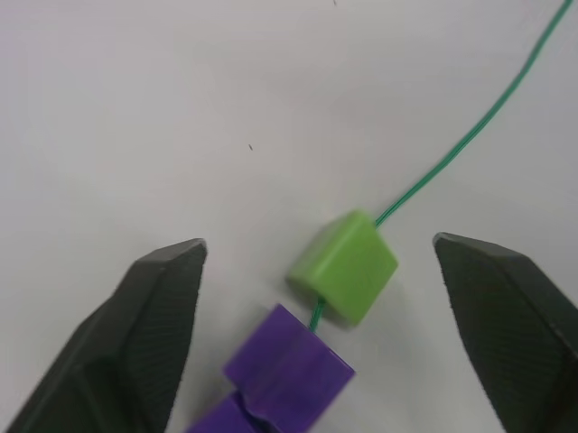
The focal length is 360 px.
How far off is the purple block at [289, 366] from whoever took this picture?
About 10.3 cm

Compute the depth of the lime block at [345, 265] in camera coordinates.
About 11.8 cm

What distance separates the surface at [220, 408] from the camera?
About 10.5 cm

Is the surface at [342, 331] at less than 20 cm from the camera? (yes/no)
Yes

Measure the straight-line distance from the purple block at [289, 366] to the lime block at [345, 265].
About 3.6 cm

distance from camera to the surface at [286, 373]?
About 10.2 cm

